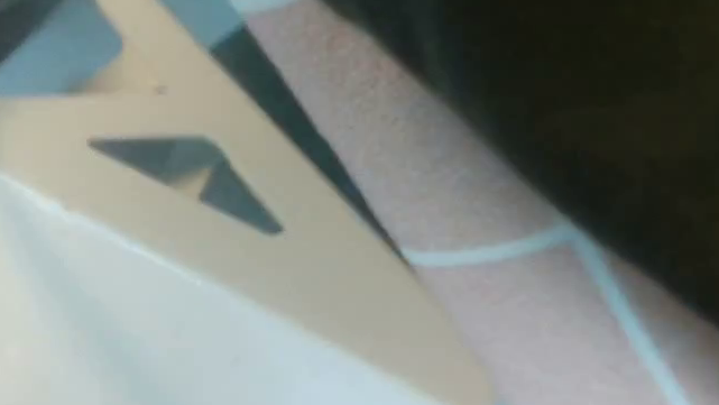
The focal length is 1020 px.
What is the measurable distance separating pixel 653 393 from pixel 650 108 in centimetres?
5.9

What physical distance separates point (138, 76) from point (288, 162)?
0.074 meters

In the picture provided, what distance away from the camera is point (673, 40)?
115 millimetres

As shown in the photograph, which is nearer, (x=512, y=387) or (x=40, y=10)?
(x=512, y=387)

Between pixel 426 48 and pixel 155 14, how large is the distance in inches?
8.24

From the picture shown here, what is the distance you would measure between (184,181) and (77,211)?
28mm

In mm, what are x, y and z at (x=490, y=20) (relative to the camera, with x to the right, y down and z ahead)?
(15, -21, 118)

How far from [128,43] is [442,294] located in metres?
0.185

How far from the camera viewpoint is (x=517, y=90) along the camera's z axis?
0.122 meters

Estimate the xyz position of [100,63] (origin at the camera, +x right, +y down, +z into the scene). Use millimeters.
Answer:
(-81, -44, 328)

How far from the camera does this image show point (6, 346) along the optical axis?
10.69 inches

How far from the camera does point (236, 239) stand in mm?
235

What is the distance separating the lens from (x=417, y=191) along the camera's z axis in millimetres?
146

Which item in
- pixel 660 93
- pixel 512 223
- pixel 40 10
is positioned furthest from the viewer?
pixel 40 10

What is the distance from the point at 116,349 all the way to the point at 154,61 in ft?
0.303

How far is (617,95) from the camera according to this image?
120mm

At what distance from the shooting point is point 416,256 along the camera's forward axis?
0.157 metres

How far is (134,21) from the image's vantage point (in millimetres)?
315

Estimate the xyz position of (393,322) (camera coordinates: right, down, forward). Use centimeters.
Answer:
(0.7, 2.5, 21.4)

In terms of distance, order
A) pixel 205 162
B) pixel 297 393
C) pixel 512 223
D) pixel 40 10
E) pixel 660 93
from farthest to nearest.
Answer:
pixel 40 10, pixel 205 162, pixel 297 393, pixel 512 223, pixel 660 93

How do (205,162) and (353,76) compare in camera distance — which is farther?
(205,162)

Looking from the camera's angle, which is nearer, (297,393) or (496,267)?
(496,267)

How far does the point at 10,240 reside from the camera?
10.09 inches
